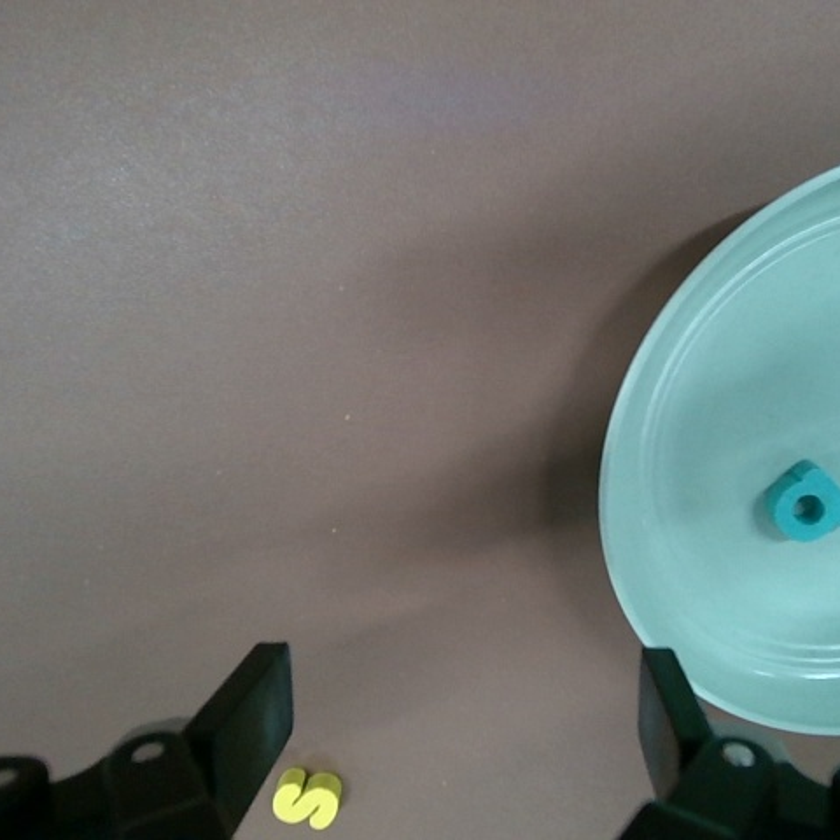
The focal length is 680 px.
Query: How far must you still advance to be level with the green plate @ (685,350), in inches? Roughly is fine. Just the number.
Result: 2
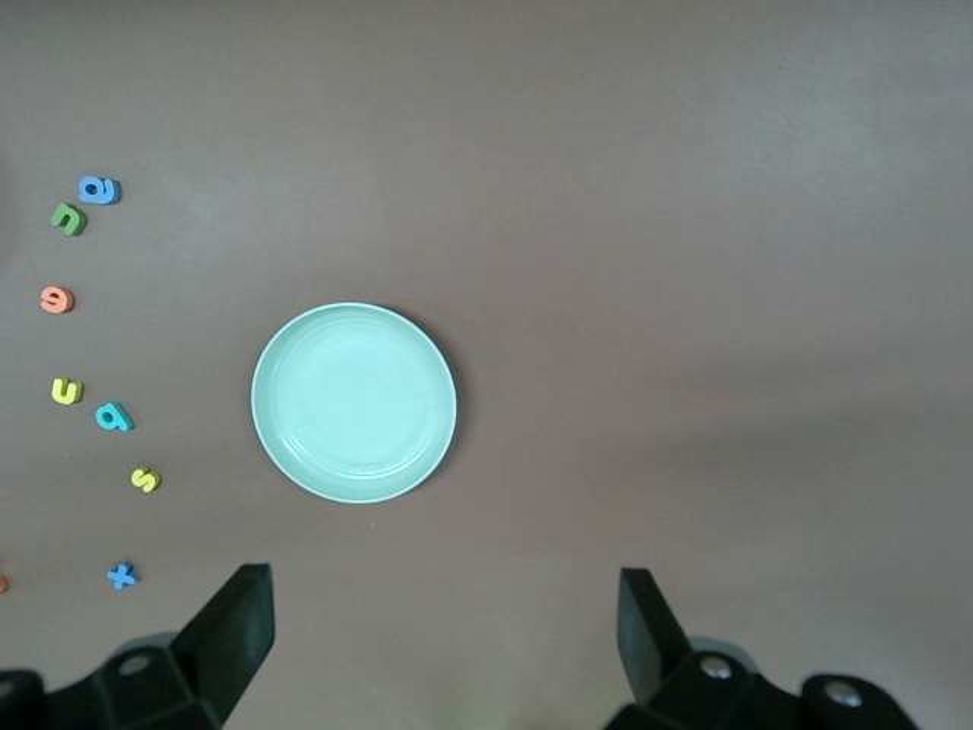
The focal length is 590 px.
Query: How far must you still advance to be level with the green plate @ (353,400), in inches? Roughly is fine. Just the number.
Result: 17
